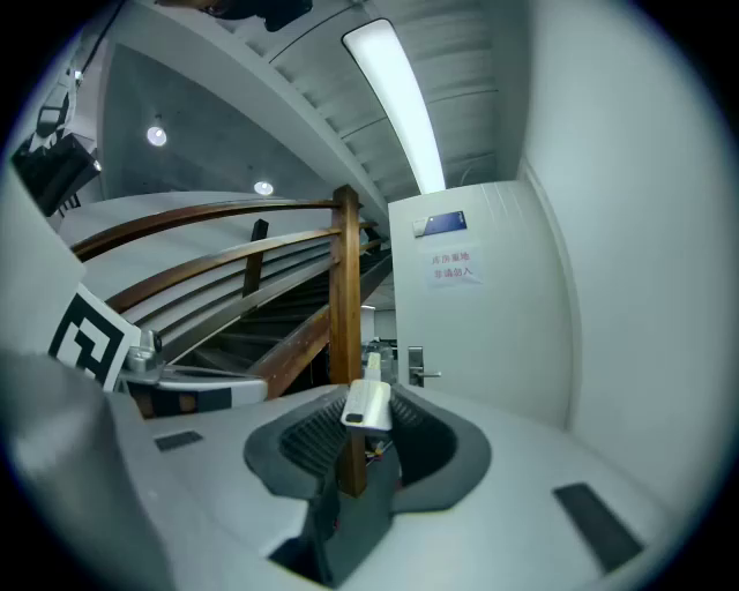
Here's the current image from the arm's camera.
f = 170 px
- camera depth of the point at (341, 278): 1084 mm
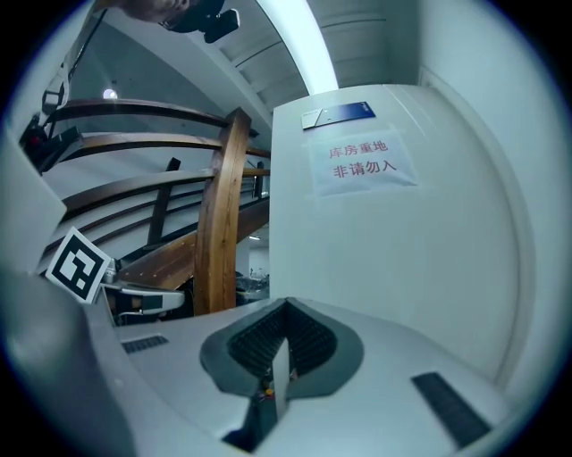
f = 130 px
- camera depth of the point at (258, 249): 3141 mm
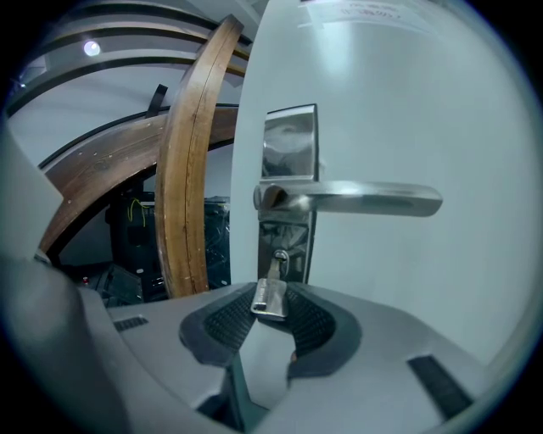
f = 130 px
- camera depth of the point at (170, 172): 328 mm
